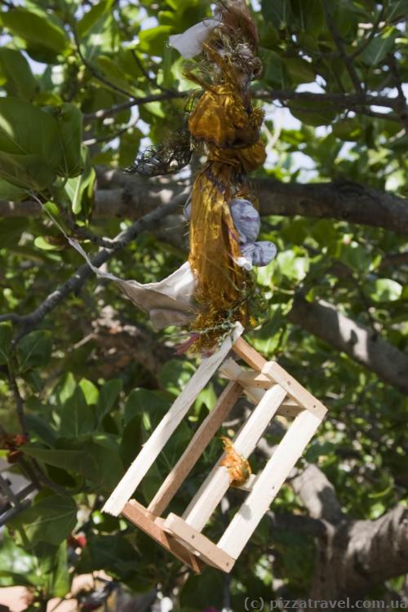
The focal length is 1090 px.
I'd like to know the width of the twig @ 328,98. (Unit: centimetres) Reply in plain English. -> A gripper closing on the twig @ 328,98 needs an opening of about 0.9 centimetres.
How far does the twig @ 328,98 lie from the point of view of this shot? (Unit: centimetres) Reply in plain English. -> The twig @ 328,98 lies at roughly 124.9 centimetres from the camera.
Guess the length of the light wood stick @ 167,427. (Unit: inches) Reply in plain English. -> At its longest, the light wood stick @ 167,427 measures roughly 7.8 inches.
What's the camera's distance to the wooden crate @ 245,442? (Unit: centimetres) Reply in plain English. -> The estimated depth of the wooden crate @ 245,442 from the camera is 97.9 centimetres.
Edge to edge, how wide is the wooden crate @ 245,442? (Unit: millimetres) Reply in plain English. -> To fit around the wooden crate @ 245,442, the fingers should spread 120 millimetres.
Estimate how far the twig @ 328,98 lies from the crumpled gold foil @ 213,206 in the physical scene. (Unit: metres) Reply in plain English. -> distance from the crumpled gold foil @ 213,206 to the twig @ 328,98 is roughly 0.347 metres
